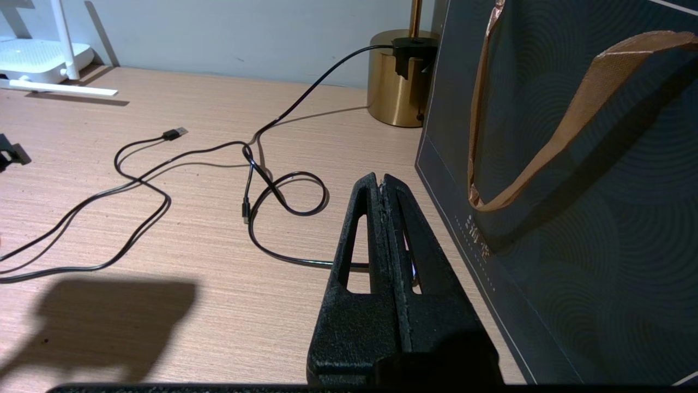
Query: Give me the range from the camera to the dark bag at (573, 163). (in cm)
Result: about 20.5 cm
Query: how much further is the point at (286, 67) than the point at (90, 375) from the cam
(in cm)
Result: about 35.0 cm
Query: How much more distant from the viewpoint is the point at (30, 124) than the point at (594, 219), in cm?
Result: about 30.4 cm
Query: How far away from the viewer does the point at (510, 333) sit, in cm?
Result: about 29.3 cm
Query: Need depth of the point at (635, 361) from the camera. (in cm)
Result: about 18.2 cm
